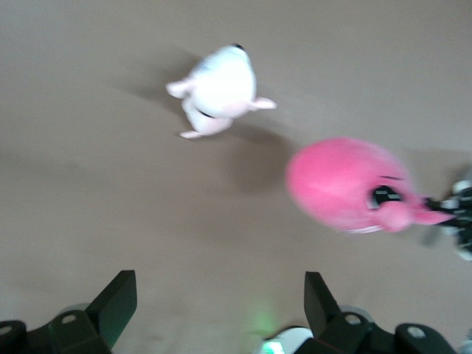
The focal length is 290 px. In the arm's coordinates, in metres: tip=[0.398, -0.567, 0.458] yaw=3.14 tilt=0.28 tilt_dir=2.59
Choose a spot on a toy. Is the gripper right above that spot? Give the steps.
Toy: pixel (217, 91)
Where the gripper would land: (181, 161)
Gap right in the picture ~ 0.053 m
Gap up in the picture ~ 0.129 m
Picture right, in the arm's axes = (cos(yaw), sin(yaw)) = (cos(3.14), sin(3.14)) = (-1.000, 0.002)
Picture up, in the arm's axes = (-sin(yaw), cos(yaw)) = (-0.002, -1.000)
Move = gap right * picture right + gap up * picture up = 0.053 * (-1.000, 0.002) + 0.129 * (-0.002, -1.000) = (-0.053, -0.129) m
New position = tip + move = (0.398, -0.567) + (-0.053, -0.129) = (0.345, -0.696) m
Distance to move = sqrt((-0.053)**2 + (-0.129)**2) = 0.139 m
Lined up (within 0.02 m)? 0.139 >= 0.02, so no
